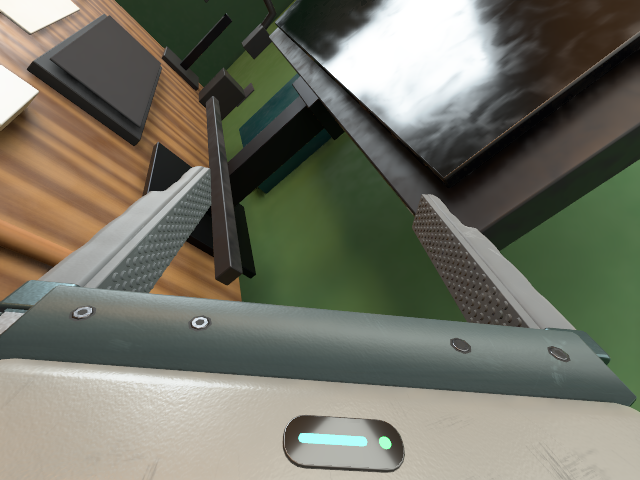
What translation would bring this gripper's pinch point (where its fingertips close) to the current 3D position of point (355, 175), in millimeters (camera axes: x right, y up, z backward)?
(94, 141, -644)

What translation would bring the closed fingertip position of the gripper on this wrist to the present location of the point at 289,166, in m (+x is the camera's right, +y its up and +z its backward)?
(-0.093, 0.206, -0.832)

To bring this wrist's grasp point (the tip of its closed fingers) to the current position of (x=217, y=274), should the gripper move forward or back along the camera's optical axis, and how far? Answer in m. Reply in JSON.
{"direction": "forward", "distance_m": 0.142}

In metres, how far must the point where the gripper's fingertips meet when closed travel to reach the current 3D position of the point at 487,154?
0.128

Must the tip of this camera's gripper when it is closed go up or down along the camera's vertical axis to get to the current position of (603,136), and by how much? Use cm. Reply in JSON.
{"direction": "up", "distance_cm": 3.9}

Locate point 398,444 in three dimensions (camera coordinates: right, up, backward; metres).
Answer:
(0.012, -0.032, -0.052)

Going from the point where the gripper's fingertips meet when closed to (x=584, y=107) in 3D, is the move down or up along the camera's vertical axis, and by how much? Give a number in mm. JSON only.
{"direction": "up", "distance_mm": 64}

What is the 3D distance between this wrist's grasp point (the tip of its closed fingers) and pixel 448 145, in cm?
11.8

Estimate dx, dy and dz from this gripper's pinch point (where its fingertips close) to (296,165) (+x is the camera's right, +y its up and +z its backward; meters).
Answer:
(-0.072, 0.210, -0.836)

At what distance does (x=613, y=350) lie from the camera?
392 millimetres

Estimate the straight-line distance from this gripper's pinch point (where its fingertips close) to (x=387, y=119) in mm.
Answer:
154

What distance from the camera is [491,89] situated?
253mm

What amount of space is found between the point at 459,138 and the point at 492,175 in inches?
1.45

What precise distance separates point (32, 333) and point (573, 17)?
0.348 m

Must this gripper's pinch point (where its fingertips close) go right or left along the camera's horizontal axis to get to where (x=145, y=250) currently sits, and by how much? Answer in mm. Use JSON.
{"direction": "left", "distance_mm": 61}

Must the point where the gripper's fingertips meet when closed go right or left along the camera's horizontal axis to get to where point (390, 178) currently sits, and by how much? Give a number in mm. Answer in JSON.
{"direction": "right", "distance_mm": 67}

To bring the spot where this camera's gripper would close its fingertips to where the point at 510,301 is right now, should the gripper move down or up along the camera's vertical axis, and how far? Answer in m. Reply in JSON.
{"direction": "down", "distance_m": 0.047}

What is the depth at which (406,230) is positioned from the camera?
0.664 m

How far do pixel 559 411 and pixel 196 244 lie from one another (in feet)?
1.698

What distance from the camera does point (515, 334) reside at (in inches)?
3.22
